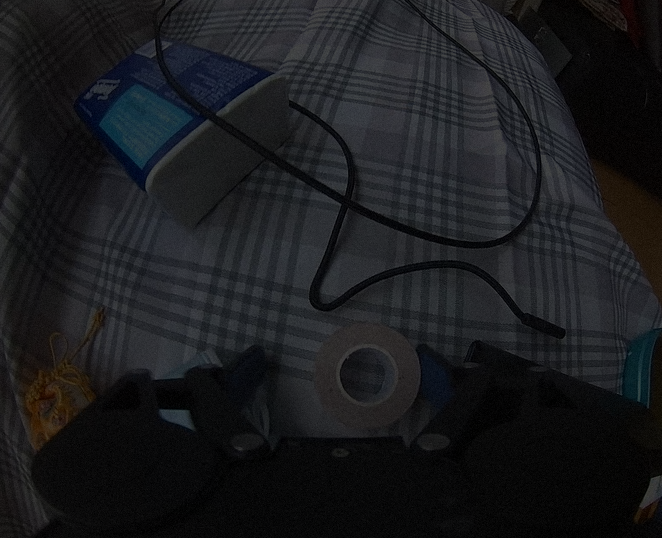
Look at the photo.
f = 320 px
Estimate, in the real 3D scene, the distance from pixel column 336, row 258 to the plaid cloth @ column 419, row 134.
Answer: 115 mm.
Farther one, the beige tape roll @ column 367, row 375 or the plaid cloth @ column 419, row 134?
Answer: The plaid cloth.
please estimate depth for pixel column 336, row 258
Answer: 180 mm.
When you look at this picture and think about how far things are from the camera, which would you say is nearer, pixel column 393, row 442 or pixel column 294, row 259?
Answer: Pixel column 393, row 442.
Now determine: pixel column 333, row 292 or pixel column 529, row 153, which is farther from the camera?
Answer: Pixel column 529, row 153.
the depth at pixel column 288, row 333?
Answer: 166 mm.
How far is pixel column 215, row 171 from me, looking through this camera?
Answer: 168 mm.
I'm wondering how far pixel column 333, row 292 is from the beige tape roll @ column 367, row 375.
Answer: 48 mm.
